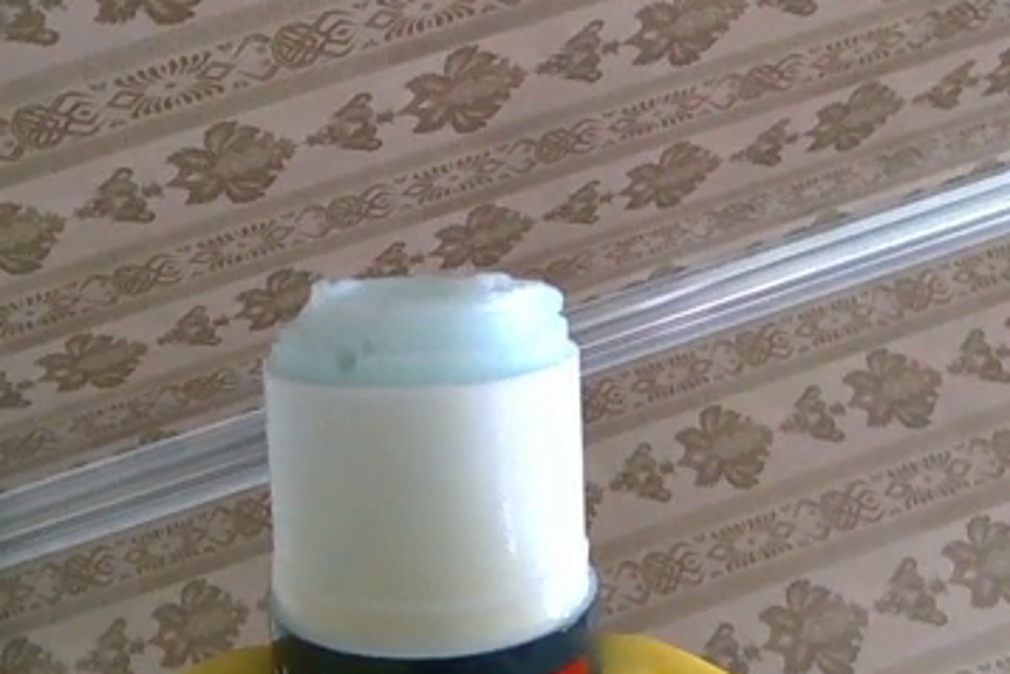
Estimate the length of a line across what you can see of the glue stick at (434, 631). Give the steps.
True span ≈ 2.2 cm
Edges: (276, 637), (587, 626)
Span in pixels = √((587 - 276)² + (637 - 626)²) = 311 px
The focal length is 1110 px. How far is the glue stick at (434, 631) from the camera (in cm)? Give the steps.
Depth = focal length · true span / span in pixels = 1110 · 2.2 / 311 = 7.9 cm
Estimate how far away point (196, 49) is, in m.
0.545
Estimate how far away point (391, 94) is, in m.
0.611
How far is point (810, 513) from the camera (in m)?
0.784
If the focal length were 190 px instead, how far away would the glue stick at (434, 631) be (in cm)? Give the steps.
Depth = focal length · true span / span in pixels = 190 · 2.2 / 311 = 1.3 cm
